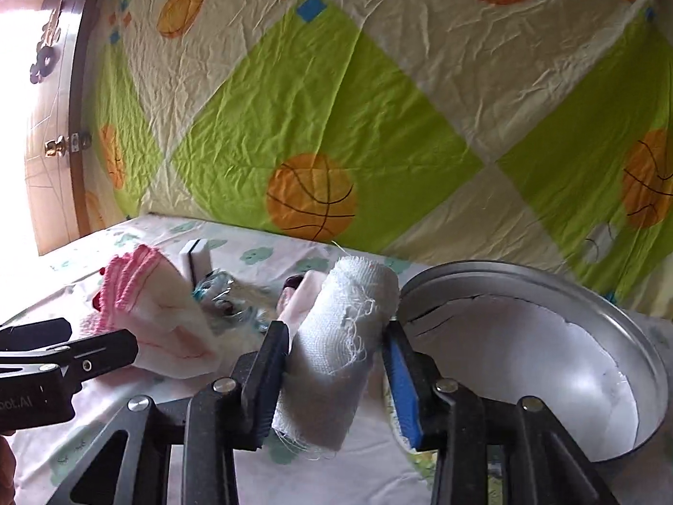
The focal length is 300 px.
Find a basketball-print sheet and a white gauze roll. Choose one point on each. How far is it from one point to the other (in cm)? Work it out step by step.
Basketball-print sheet: pixel (419, 91), depth ≈ 32.4 cm
White gauze roll: pixel (328, 365), depth ≈ 10.3 cm
Gap across the image ≈ 26.9 cm
Depth gap = 32.4 - 10.3 = 22.1 cm
Straight-line distance = √(gap across the image² + depth gap²) = √(26.9² + 22.1²) = 34.8 cm
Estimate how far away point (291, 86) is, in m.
0.375
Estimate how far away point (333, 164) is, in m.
0.403
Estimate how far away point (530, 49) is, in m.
0.248
